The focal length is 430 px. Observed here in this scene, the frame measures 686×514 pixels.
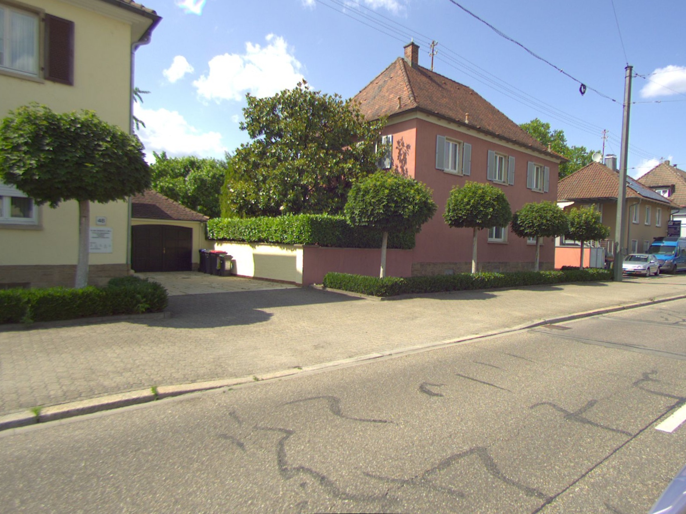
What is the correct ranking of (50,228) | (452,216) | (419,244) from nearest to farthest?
(50,228) → (452,216) → (419,244)

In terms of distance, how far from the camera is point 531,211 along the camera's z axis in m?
18.3

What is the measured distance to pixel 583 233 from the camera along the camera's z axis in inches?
837

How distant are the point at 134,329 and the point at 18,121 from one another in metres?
3.78

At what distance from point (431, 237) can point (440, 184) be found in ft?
7.31

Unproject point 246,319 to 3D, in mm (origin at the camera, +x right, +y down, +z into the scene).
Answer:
(-1845, 1156, 8246)

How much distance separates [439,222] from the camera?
1817cm

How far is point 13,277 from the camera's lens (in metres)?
9.44

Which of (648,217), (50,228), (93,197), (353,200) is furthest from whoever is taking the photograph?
(648,217)

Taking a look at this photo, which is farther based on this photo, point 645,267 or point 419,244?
point 645,267

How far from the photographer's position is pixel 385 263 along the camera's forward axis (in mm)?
16304

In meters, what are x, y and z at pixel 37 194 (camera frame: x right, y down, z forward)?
(-5.38, -1.06, 7.73)

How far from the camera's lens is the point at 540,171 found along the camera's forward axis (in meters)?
23.8

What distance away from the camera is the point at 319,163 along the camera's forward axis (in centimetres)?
1572

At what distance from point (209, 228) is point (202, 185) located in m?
16.7

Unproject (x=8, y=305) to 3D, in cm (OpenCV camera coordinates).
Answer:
(-509, 70, 670)

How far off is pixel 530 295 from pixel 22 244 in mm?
13635

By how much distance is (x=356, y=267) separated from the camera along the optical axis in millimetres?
15406

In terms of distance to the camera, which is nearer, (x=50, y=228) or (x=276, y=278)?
(x=50, y=228)

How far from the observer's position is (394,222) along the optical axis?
11843 millimetres

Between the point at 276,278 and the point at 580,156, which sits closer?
the point at 276,278

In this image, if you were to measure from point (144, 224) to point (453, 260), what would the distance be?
45.6 ft

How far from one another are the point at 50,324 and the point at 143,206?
556 inches
